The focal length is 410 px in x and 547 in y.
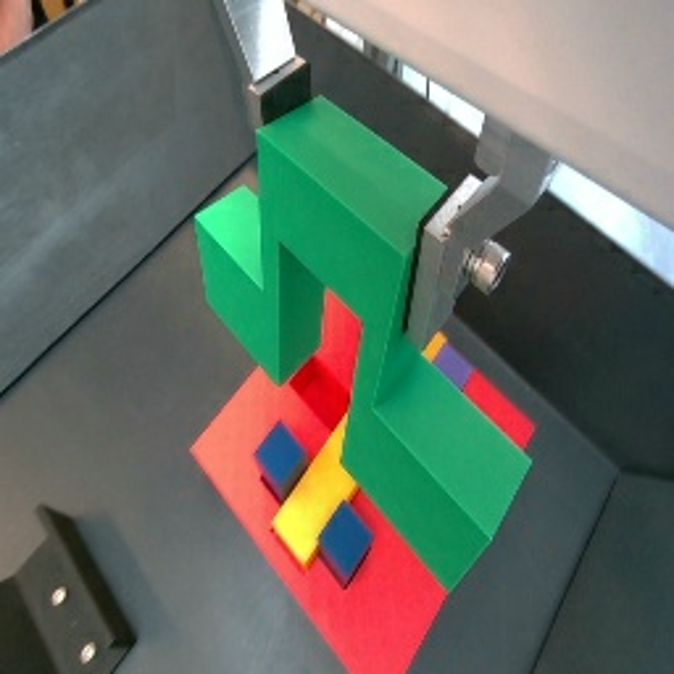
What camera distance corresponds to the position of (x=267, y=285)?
171 millimetres

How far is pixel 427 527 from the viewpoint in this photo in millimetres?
154

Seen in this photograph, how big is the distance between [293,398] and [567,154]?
34.5 centimetres

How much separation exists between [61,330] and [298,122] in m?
0.459

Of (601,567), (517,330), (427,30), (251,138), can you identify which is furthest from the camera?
(251,138)

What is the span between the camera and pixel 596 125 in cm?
6.1

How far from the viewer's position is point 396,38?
0.079 meters

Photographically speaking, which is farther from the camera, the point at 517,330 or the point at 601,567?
the point at 517,330

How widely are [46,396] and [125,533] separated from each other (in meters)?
0.159

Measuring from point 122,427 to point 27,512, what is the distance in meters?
0.105

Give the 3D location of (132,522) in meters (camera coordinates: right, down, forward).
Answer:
(-0.197, 0.140, 0.408)

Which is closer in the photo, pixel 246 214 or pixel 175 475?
pixel 246 214

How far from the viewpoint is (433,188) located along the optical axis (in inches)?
4.92

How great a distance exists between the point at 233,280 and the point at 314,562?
8.80 inches

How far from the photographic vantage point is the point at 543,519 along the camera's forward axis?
40.4 cm

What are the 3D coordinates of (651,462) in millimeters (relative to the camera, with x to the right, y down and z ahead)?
(311, 91, 393)

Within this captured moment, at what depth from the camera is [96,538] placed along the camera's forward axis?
403 millimetres

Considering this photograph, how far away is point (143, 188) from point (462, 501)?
50.2 cm

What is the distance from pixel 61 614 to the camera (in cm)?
37.2

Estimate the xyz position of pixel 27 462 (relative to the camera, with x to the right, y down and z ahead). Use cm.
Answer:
(-32.0, 10.0, 43.1)

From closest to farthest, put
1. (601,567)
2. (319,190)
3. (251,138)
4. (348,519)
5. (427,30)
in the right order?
(427,30) → (319,190) → (348,519) → (601,567) → (251,138)

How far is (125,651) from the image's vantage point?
14.26 inches
